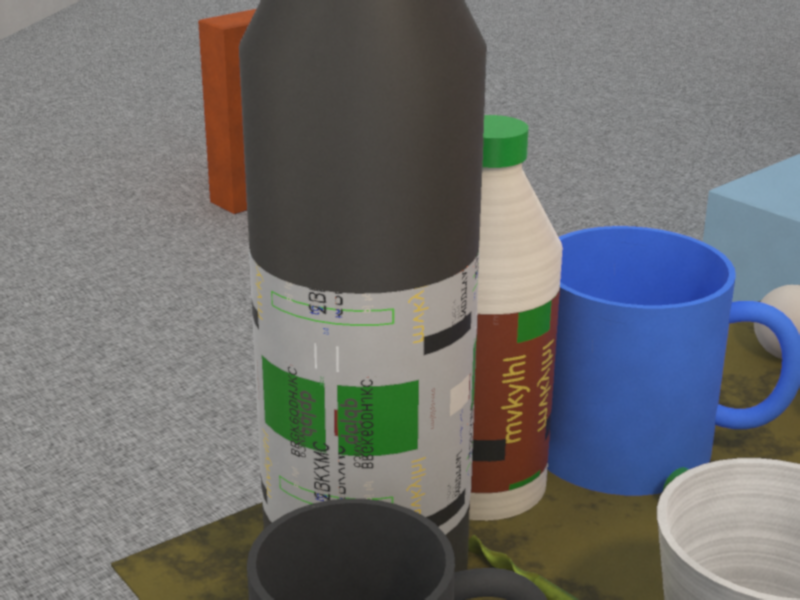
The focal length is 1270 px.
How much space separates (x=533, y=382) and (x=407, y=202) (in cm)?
15.6

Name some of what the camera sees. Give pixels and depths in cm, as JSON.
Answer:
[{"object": "mug", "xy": [648, 358], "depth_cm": 57.3}]

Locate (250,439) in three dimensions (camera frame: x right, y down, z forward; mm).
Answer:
(-260, 242, 2212)

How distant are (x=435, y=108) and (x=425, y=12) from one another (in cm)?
3.2

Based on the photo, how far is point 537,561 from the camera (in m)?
0.562

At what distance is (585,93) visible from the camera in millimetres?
4000

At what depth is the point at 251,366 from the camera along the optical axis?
2.441m

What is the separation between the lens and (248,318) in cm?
261.9

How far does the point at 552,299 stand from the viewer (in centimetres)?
55.4

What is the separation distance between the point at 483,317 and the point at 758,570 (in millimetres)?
150

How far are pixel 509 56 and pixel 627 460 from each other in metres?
3.890

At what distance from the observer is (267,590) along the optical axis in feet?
1.504

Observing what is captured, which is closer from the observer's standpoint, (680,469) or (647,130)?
(680,469)

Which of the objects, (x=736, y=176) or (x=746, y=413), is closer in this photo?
(x=746, y=413)

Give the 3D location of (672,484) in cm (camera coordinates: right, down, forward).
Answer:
(10.2, 6.9, 47.9)

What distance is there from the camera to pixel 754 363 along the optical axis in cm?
72.2

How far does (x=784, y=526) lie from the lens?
0.497 m
